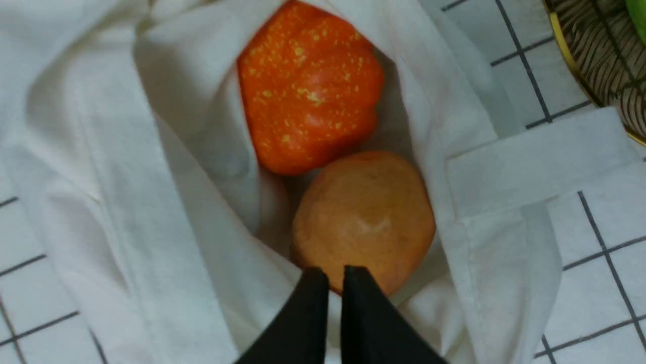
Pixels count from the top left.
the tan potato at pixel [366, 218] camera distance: 0.184 m
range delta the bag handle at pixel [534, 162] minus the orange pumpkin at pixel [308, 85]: -0.037 m
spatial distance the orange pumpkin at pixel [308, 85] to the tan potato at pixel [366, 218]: 0.064 m
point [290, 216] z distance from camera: 0.240 m
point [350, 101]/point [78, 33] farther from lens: point [350, 101]
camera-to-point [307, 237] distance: 0.200 m
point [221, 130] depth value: 0.208 m
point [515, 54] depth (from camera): 0.250 m
